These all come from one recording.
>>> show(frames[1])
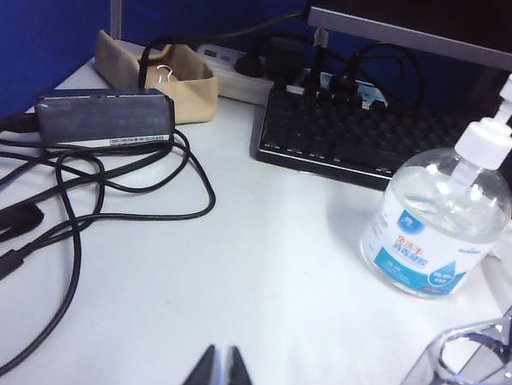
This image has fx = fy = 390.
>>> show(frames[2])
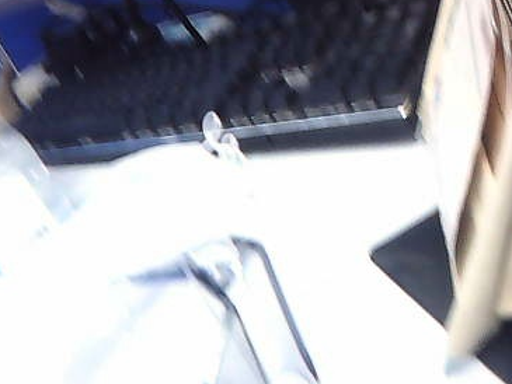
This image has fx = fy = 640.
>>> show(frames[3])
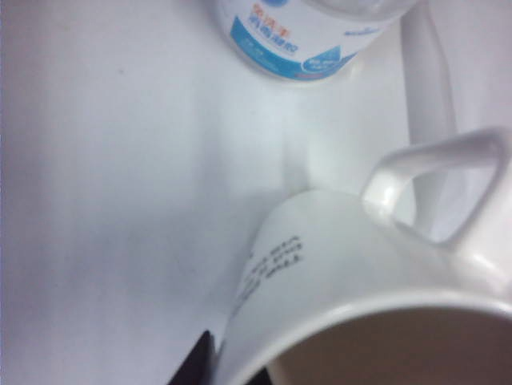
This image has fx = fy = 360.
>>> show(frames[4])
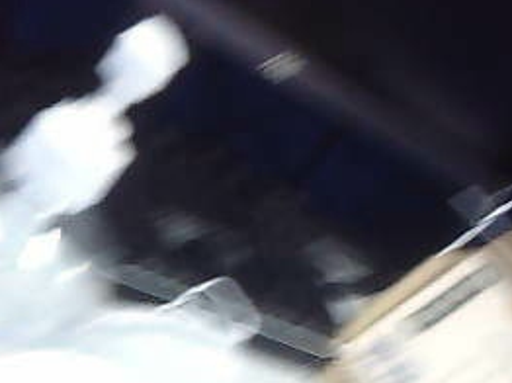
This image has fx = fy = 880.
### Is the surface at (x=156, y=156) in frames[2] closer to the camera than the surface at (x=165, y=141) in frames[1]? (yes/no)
No.

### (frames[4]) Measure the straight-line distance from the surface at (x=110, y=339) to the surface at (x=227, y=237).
14.9 cm.

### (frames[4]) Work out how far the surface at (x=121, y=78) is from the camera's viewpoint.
28.9 cm.

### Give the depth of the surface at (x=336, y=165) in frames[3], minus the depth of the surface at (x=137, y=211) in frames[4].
-28.8 cm.

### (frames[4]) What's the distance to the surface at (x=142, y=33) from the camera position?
28.5 cm.

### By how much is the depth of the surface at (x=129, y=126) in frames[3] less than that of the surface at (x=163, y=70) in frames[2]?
39.8 cm.

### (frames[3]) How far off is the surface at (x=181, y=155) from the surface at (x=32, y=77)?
7.6 cm.

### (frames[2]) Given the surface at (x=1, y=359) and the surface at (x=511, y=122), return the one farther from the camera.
The surface at (x=1, y=359).

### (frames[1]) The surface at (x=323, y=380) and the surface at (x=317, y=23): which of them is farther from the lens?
The surface at (x=317, y=23).

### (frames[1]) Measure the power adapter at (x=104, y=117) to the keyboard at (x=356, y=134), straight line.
25.4 cm.

